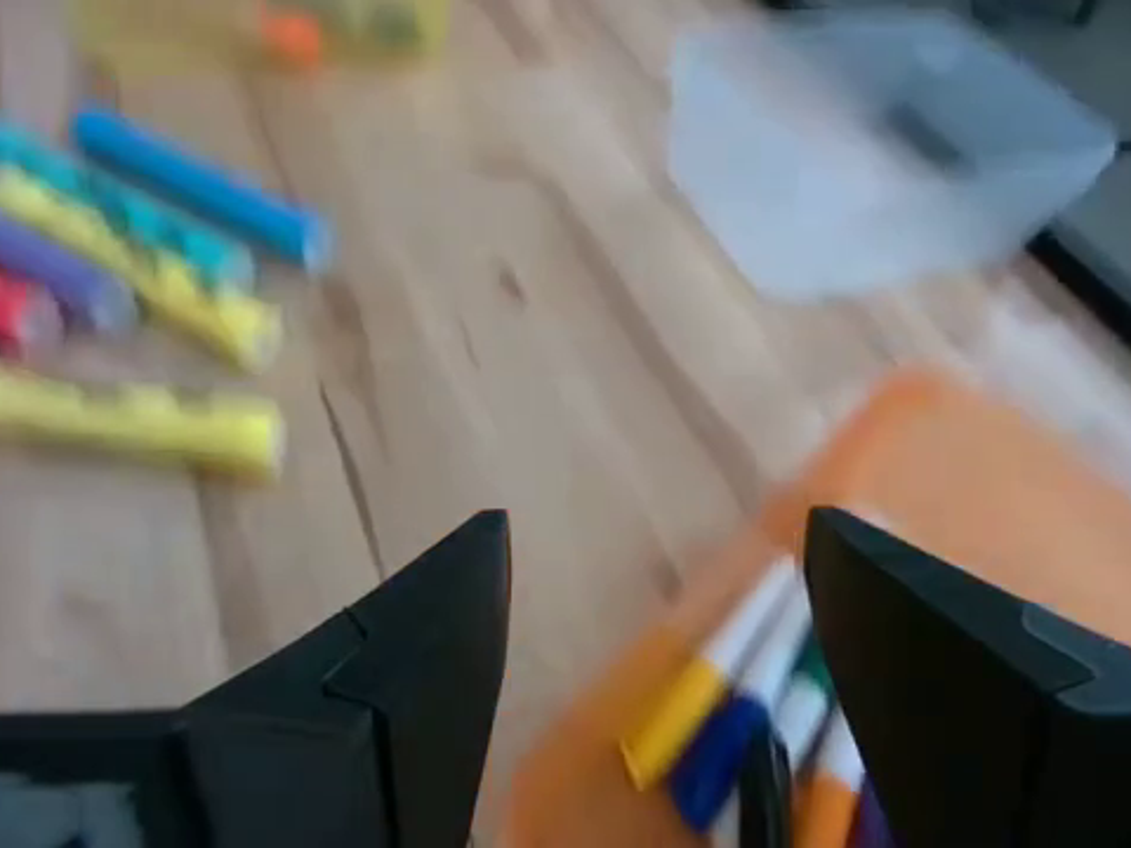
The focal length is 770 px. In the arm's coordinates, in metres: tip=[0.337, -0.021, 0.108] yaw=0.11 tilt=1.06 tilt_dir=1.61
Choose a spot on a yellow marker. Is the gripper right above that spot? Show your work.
Yellow marker: pixel (232, 319)
Spot straight below the gripper: (580, 791)
Offset right in the image ≈ -0.125 m
Offset up in the image ≈ 0.137 m
Image right, in the arm's axes = (cos(yaw), sin(yaw)) = (cos(0.11), sin(0.11)) = (0.994, 0.110)
Image up, in the arm's axes = (-sin(yaw), cos(yaw)) = (-0.110, 0.994)
Move = offset right × image right + offset up × image up = -0.125 × (0.994, 0.110) + 0.137 × (-0.110, 0.994) = (-0.139, 0.122) m
Target = tip + move = (0.337, -0.021) + (-0.139, 0.122) = (0.198, 0.101) m
Distance to move = √((-0.139)² + 0.122²) = 0.185 m
Lined up (within 0.02 m)? 0.185 ≥ 0.02, so no
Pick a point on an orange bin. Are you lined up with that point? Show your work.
Orange bin: pixel (943, 467)
Spot straight below the gripper: (580, 791)
Offset right in the image ≈ 0.133 m
Offset up in the image ≈ 0.117 m
Image right, in the arm's axes = (cos(yaw), sin(yaw)) = (cos(0.11), sin(0.11)) = (0.994, 0.110)
Image up, in the arm's axes = (-sin(yaw), cos(yaw)) = (-0.110, 0.994)
Move = offset right × image right + offset up × image up = 0.133 × (0.994, 0.110) + 0.117 × (-0.110, 0.994) = (0.119, 0.131) m
Target = tip + move = (0.337, -0.021) + (0.119, 0.131) = (0.456, 0.110) m
Distance to move = √(0.119² + 0.131²) = 0.177 m
Lined up (within 0.02 m)? 0.177 ≥ 0.02, so no
